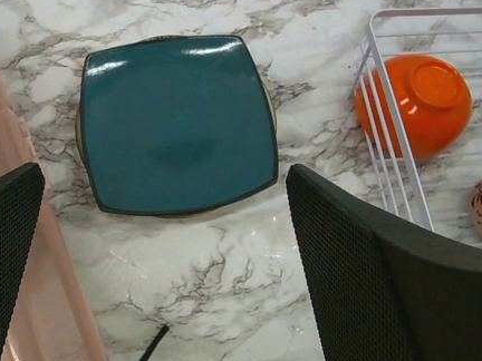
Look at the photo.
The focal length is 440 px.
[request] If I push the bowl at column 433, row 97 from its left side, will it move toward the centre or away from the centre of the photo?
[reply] away from the centre
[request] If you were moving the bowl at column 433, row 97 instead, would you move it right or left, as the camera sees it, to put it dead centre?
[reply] left
